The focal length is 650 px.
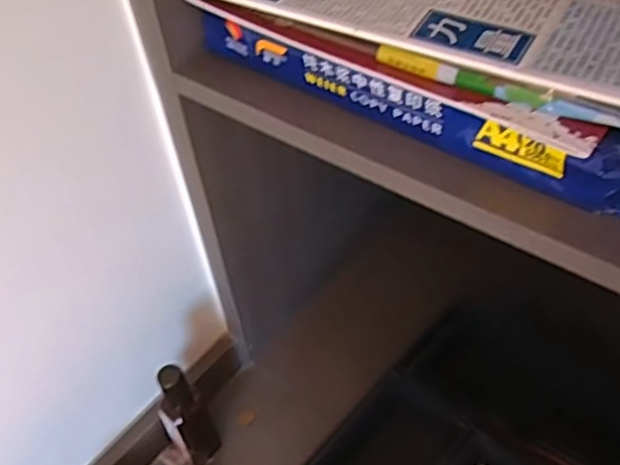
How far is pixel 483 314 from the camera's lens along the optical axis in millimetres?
662

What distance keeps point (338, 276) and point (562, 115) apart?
1.502 ft

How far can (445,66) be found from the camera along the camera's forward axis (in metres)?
0.352

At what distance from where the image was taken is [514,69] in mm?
324

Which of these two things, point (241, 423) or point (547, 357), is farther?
point (241, 423)

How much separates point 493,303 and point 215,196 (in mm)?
301

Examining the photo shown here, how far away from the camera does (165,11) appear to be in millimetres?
439

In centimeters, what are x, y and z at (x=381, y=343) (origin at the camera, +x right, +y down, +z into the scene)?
(8.6, 13.0, 76.8)

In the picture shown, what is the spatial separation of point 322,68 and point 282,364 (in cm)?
42.4

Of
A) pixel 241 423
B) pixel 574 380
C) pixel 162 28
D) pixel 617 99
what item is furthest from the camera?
pixel 241 423

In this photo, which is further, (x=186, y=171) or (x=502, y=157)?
(x=186, y=171)

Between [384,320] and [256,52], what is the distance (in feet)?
1.367

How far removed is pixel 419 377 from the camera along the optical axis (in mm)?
613

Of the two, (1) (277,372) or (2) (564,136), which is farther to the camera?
(1) (277,372)

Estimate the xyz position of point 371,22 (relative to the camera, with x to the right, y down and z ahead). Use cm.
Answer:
(3.6, -12.1, 36.6)

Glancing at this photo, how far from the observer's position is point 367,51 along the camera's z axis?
0.373 meters

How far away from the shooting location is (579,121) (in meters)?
0.321

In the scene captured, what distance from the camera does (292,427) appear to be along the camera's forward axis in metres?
0.731

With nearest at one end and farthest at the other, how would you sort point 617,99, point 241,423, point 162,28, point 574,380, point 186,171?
point 617,99, point 162,28, point 186,171, point 574,380, point 241,423

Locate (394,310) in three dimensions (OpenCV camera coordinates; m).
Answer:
(0.100, 0.091, 0.765)

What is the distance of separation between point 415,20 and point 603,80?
0.362ft

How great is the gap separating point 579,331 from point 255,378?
34.6cm

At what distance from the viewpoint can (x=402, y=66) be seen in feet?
1.193
